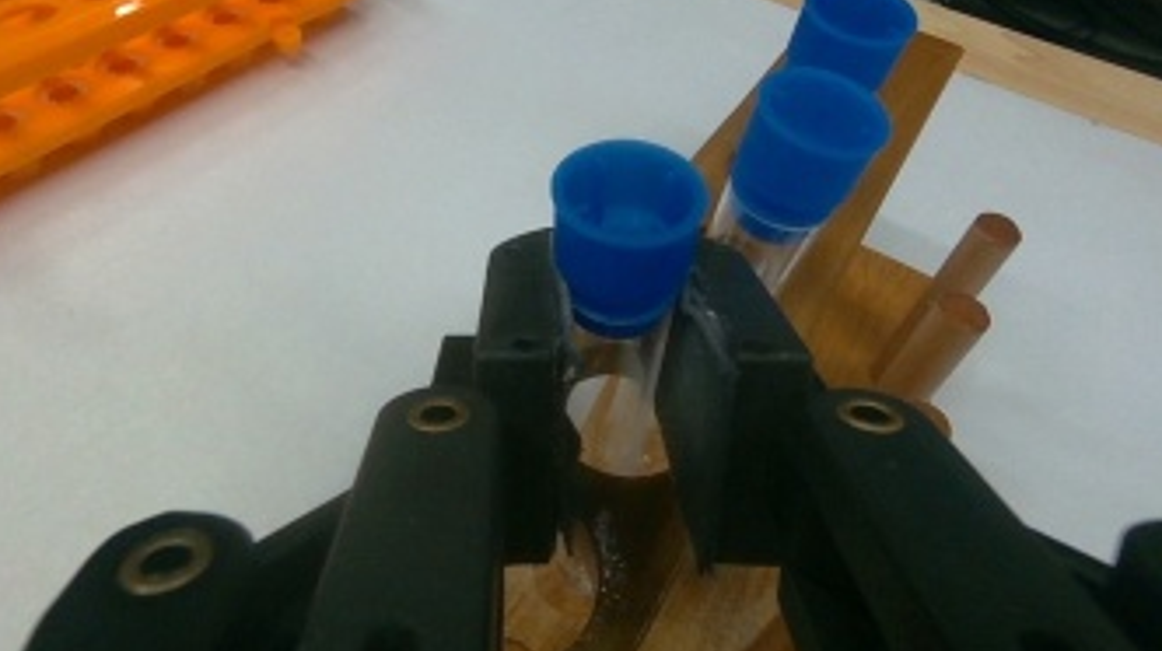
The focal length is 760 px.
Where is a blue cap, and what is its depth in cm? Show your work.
Location: (631, 197)
Edges: (592, 332), (643, 142)
Apparent span = sqrt((643 - 592)^2 + (332 - 142)^2) = 197 px
Physical span ≈ 2.2 cm
Depth = focal length * physical span / apparent span = 760 * 2.2 / 197 = 8.5 cm
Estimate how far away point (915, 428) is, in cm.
6.8
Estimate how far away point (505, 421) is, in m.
0.08
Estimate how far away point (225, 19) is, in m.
0.29
